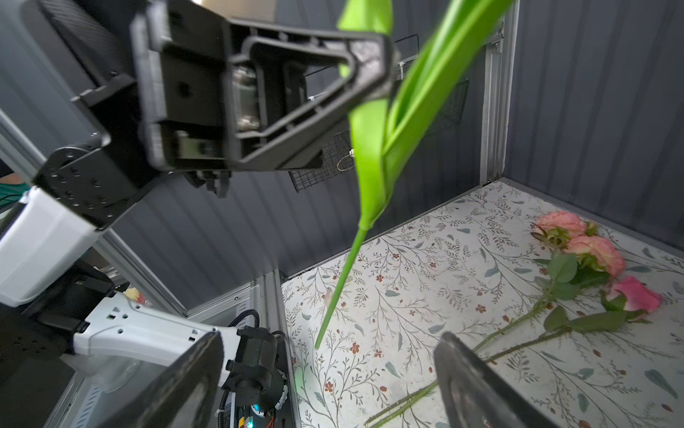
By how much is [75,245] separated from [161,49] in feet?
0.661

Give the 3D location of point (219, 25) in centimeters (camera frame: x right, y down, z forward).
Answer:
(-4.8, -7.4, 10.3)

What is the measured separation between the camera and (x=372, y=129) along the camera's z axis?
88 mm

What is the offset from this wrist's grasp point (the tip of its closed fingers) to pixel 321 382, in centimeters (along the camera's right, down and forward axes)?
(-1.8, 24.6, 34.7)

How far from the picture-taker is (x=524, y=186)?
2.258 feet

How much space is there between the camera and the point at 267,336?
1.316 feet

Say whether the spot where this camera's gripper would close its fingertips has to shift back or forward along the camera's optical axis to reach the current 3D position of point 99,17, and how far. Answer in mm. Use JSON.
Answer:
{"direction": "forward", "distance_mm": 40}

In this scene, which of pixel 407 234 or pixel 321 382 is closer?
pixel 321 382

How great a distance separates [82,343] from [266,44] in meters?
0.391

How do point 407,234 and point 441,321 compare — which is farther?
point 407,234

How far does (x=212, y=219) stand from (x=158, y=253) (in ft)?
0.510

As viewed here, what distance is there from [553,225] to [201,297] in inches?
34.21

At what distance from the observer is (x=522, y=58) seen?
0.592 m

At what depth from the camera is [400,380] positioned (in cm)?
40.6

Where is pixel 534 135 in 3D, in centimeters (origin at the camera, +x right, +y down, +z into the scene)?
(53.2, -18.1, 62.4)

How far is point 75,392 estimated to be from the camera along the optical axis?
0.594m

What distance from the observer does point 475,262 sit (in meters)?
0.536

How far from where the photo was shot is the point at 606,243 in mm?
413

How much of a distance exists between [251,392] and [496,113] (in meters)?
0.856

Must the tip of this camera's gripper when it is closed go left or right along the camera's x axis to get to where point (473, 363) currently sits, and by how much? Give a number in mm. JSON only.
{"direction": "right", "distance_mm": 45}

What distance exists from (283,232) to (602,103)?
0.748 m

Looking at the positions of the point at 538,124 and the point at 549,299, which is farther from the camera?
the point at 538,124

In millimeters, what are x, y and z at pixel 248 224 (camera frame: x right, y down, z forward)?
(-221, 37, 639)

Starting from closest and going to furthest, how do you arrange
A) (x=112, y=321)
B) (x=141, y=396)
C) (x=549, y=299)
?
(x=141, y=396), (x=112, y=321), (x=549, y=299)

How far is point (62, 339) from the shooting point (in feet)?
0.920

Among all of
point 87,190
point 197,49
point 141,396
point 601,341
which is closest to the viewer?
point 141,396

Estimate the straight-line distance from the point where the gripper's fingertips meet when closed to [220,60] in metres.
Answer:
0.122
